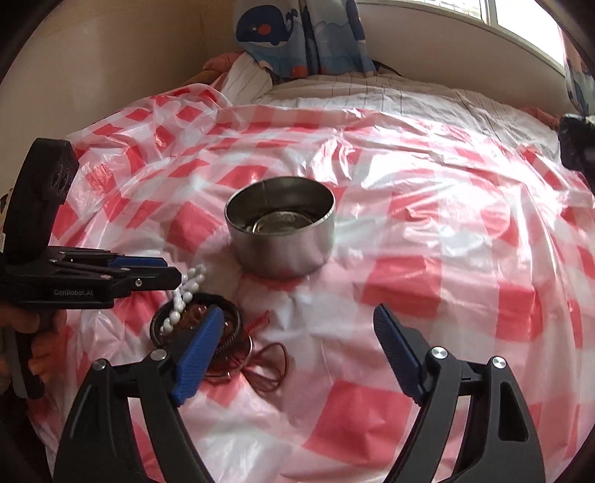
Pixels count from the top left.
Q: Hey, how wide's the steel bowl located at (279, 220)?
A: The width across the steel bowl located at (279, 220) works out to 3.3 inches.
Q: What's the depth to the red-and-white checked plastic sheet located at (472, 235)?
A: From where the picture was taken, the red-and-white checked plastic sheet located at (472, 235) is about 6.9 inches away.
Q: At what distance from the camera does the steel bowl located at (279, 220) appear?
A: The steel bowl located at (279, 220) sits 9.0 inches from the camera.
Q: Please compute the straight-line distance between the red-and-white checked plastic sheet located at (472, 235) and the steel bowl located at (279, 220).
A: A straight line from the red-and-white checked plastic sheet located at (472, 235) to the steel bowl located at (279, 220) would be 7.7 inches long.
